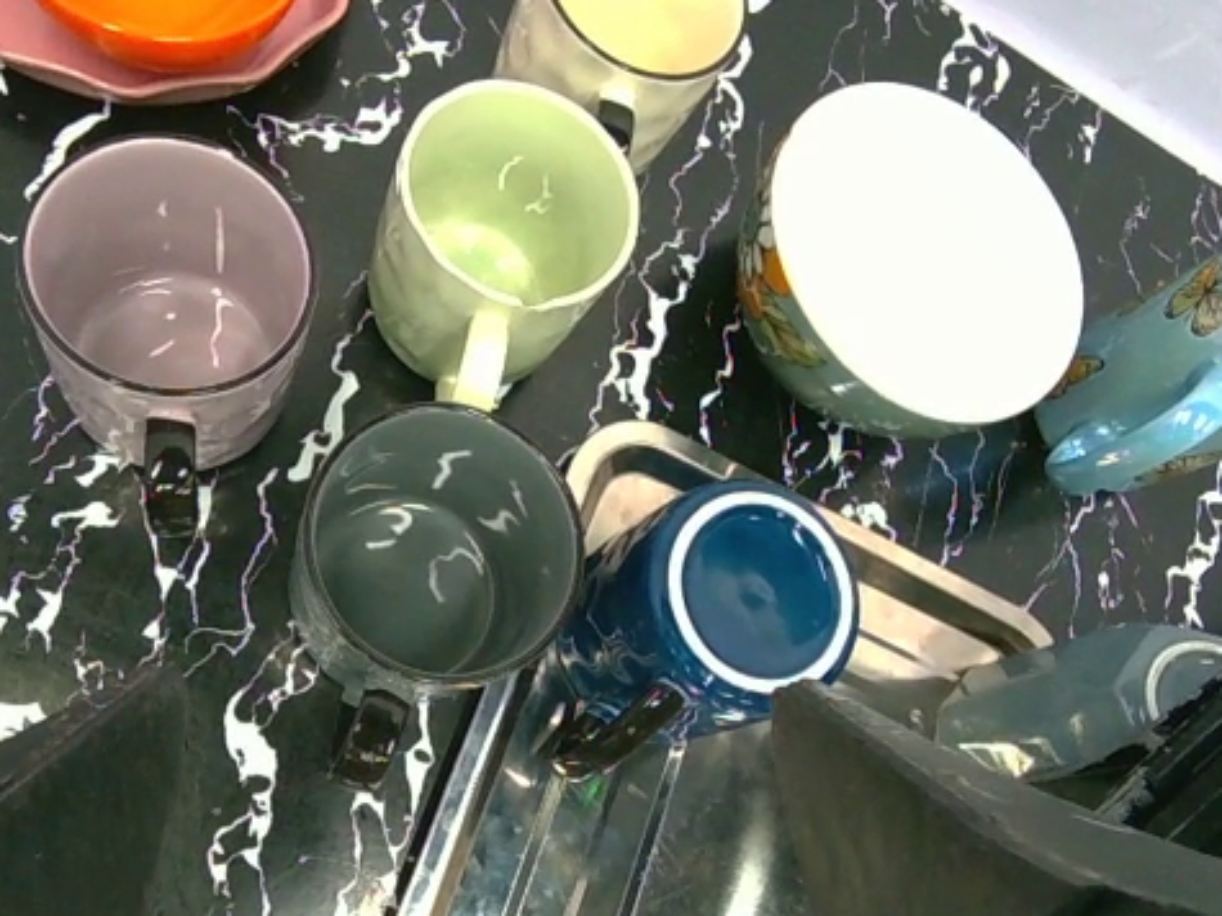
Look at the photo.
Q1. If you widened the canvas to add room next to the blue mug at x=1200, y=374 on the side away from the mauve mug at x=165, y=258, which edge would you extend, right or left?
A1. right

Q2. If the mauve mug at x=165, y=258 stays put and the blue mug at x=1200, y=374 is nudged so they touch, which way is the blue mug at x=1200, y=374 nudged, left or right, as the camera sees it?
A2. left

